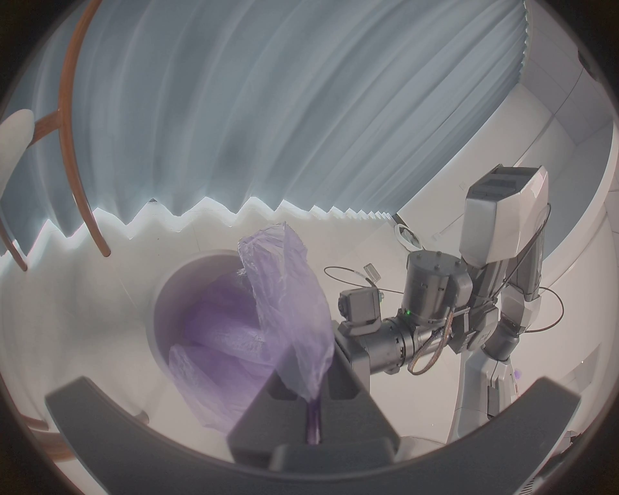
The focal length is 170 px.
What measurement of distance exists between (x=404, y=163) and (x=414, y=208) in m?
1.073

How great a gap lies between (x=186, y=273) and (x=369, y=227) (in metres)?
1.403

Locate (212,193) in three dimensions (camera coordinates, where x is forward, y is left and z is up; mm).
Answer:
(565, 367, 210)

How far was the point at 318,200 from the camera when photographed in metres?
0.959

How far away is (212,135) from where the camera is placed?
36.9 centimetres

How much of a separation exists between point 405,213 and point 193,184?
2237 mm

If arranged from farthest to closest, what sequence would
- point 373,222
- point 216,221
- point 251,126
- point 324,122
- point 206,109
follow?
point 373,222 > point 216,221 > point 324,122 > point 251,126 > point 206,109

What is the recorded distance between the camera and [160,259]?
39.2 cm

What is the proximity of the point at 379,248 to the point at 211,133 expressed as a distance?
1275mm

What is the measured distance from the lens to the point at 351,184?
3.034 ft

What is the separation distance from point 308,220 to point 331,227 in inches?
6.90

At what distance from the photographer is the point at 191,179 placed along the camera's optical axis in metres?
0.407

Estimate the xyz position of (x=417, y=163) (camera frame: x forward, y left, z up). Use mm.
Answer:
(1091, -853, 674)

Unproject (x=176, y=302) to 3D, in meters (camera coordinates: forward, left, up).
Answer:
(0.229, 0.225, -0.091)

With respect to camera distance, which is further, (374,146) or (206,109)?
(374,146)

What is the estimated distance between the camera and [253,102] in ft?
1.163

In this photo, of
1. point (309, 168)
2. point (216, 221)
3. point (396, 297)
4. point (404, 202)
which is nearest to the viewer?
point (216, 221)

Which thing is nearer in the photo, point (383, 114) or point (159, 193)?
point (159, 193)

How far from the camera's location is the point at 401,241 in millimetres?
1672

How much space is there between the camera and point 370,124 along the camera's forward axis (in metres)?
0.577

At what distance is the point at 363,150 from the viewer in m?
0.743

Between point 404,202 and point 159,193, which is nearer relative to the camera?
point 159,193

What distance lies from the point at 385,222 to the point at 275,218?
1443 mm
